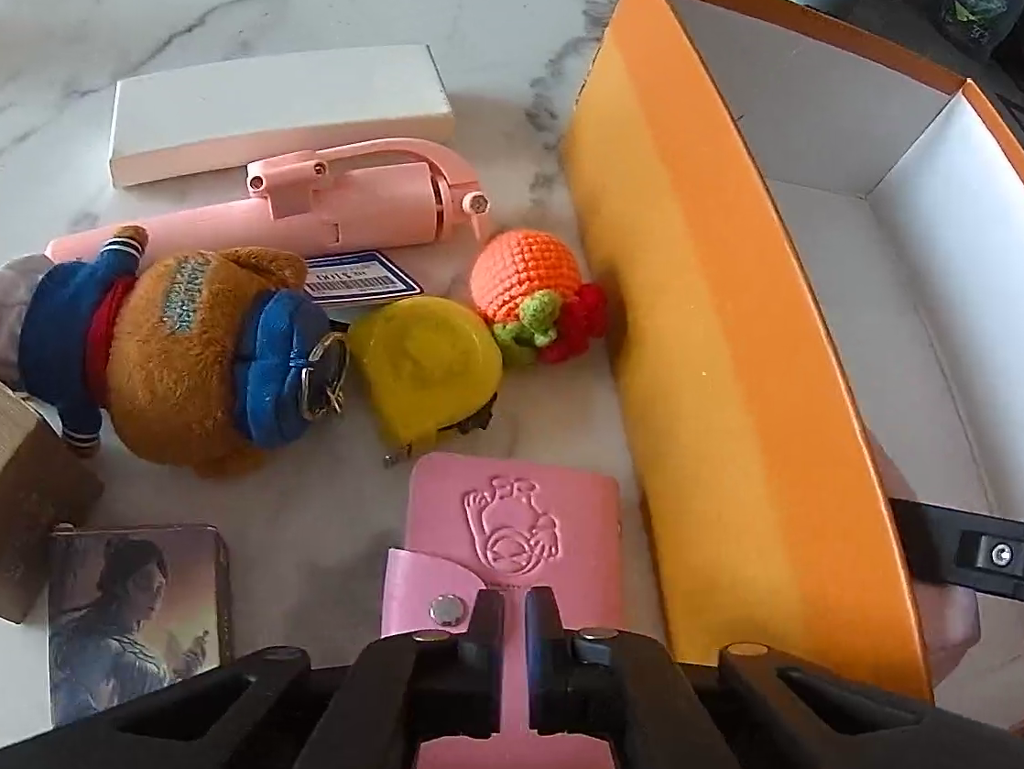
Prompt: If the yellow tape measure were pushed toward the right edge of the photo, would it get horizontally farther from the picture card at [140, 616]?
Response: yes

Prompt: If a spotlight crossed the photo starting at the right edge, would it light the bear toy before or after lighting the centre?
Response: after

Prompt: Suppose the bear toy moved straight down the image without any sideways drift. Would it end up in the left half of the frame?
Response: yes

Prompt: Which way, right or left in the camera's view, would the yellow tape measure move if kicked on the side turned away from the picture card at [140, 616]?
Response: left

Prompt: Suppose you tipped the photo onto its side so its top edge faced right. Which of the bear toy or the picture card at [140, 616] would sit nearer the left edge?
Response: the picture card

